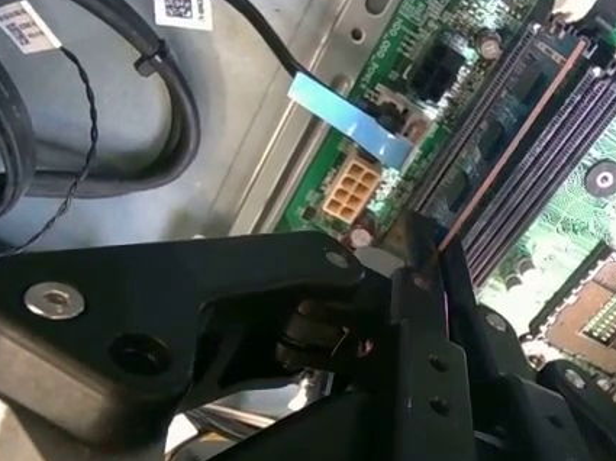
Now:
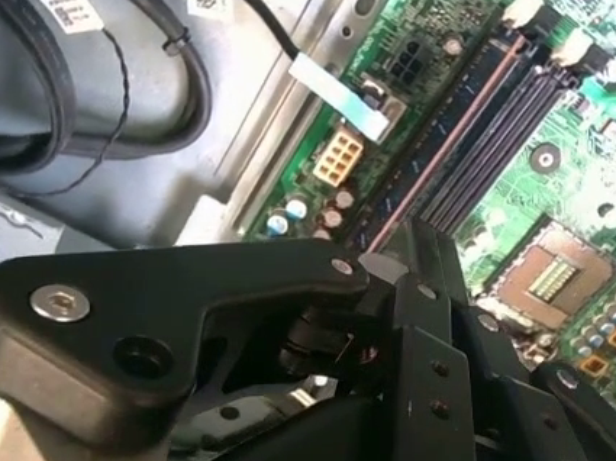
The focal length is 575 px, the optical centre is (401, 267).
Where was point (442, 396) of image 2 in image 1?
on the gripper
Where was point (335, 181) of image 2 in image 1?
[349, 217]
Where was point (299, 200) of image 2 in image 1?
hidden
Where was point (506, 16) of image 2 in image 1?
[557, 9]
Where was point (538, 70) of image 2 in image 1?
[596, 72]
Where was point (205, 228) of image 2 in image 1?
hidden
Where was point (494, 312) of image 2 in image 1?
[543, 356]
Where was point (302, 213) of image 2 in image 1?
hidden
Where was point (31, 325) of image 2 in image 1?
on the gripper
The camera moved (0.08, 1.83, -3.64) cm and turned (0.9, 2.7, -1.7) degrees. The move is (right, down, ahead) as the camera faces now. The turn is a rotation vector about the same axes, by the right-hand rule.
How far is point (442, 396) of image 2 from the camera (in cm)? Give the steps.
Same point in image 1: it moves with the camera, so can't triangulate
Depth by eye ≈ 8.5 cm
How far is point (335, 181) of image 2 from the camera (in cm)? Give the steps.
Same point in image 1: (349, 217)
Lens distortion: small
Without the rotation = (349, 217) rotated by (-0.9, -2.7, 1.7) degrees = (323, 224)
Parallax in y = 224 - 181 = 43 px
Pixels from centre = 224 - 267 = -43 px
Depth = (focal length * move down - pixels from centre * move ahead) / parallax = (575 * 1.83 - (-43) * (-3.64)) / 43 = (1052.25 - 156.52) / 43 = 895.73 / 43 = 20.8 cm
